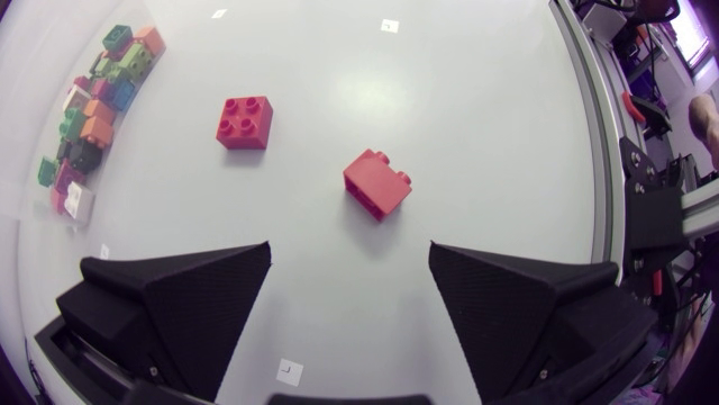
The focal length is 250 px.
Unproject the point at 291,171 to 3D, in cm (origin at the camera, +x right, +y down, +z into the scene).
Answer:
(-3.7, -0.8, 16.3)

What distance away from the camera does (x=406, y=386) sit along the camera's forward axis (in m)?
0.122

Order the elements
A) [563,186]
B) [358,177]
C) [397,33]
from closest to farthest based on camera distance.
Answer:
[358,177]
[563,186]
[397,33]

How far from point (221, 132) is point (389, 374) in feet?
0.615

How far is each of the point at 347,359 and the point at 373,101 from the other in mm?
173

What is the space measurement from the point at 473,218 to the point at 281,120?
0.147 m

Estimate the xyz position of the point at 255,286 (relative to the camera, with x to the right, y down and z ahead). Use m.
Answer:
(-0.037, 0.041, 0.092)

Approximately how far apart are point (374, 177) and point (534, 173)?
131mm

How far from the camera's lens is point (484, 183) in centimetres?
15.7

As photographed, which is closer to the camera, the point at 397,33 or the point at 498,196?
the point at 498,196

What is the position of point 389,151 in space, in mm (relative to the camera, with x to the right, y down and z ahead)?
(26, -21, 165)

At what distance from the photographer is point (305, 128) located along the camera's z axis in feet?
0.560

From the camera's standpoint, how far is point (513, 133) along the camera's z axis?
0.547ft

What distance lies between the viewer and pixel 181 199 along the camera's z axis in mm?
160

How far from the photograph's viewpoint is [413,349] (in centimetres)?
13.0

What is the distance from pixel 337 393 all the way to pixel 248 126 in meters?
0.179

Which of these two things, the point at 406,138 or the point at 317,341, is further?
the point at 406,138

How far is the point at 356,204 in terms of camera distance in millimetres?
156

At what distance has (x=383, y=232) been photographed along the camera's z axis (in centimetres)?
15.1

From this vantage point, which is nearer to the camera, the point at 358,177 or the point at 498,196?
the point at 358,177

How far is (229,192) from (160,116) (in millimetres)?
117

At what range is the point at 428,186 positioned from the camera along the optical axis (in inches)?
6.20

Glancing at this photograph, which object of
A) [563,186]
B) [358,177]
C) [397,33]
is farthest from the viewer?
[397,33]
